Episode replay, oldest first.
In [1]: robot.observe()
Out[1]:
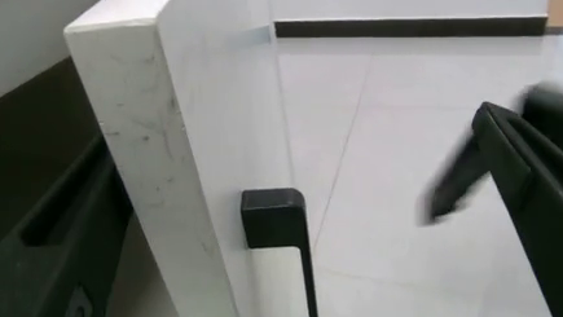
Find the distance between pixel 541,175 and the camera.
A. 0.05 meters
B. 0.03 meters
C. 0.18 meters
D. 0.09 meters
D.
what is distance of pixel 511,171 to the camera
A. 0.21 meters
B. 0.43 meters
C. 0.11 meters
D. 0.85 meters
C.
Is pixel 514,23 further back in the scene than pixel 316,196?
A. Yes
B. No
A.
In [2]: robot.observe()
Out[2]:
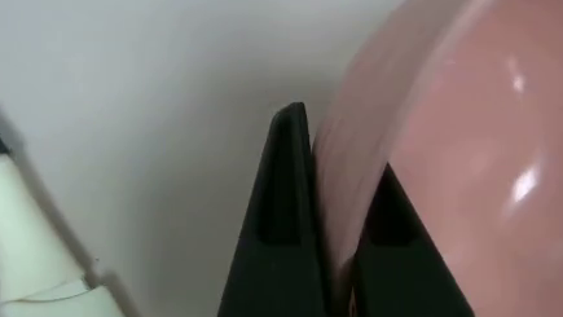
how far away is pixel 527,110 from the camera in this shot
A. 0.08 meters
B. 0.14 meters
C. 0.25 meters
B.
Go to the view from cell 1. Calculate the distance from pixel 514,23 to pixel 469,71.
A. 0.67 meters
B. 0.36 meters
B.
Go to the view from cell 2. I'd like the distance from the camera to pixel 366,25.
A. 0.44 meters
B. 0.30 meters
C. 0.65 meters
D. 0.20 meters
D.
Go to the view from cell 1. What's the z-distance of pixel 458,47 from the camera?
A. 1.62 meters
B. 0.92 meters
A.
